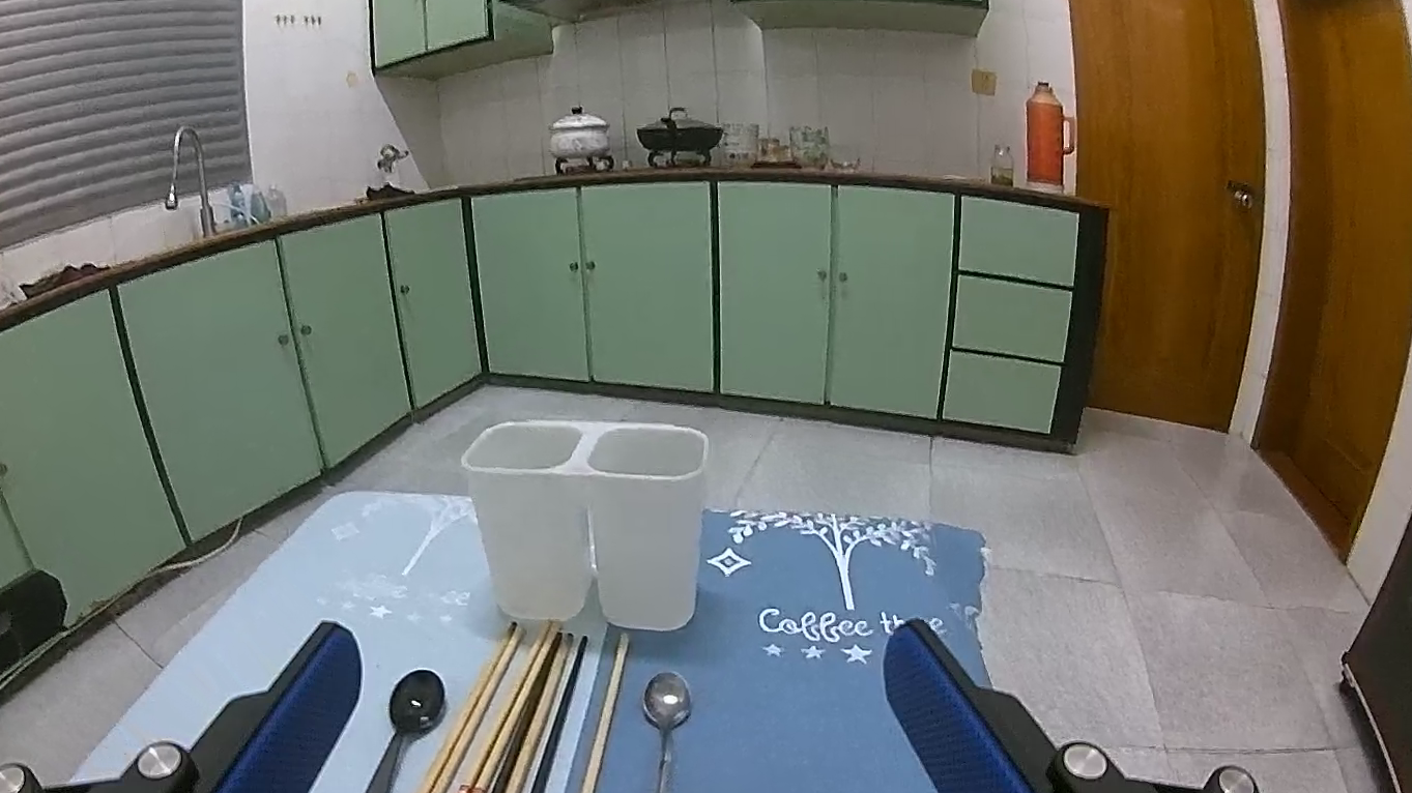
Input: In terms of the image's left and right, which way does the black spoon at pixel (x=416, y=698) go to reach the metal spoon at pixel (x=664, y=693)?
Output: Right
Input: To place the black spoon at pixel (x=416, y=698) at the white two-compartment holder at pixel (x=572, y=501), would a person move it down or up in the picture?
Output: Up
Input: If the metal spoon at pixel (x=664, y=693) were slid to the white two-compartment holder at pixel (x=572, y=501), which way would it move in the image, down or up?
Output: Up
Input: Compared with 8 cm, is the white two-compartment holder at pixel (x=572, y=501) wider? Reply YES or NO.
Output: YES
